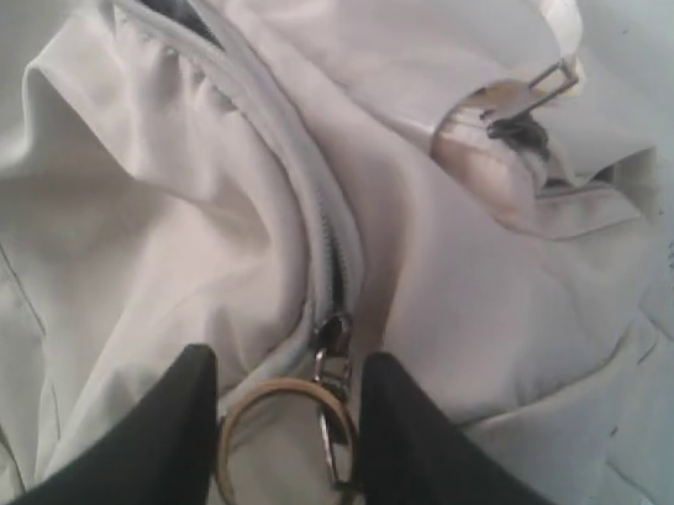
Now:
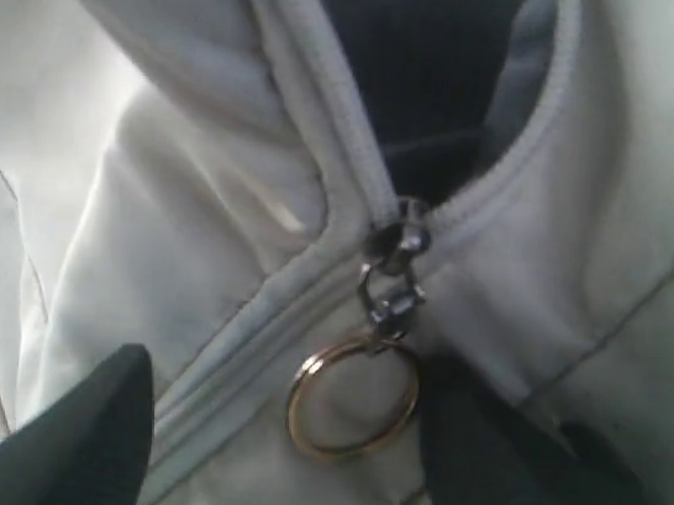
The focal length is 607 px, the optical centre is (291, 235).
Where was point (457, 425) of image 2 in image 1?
on the gripper
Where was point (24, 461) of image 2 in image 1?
on the gripper
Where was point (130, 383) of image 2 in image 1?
on the gripper
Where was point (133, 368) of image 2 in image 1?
on the gripper
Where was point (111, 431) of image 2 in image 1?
on the gripper
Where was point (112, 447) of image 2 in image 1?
on the gripper
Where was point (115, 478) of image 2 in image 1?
on the gripper
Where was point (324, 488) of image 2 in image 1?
out of view
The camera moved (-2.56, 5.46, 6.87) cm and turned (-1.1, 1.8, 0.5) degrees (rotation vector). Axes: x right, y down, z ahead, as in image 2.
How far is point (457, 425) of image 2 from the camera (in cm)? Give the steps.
Match in image 1: it moves with the camera, so can't triangulate
Depth ~ 9.9 cm
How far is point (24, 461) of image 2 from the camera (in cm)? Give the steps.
Match in image 1: it moves with the camera, so can't triangulate
Depth ~ 7.6 cm
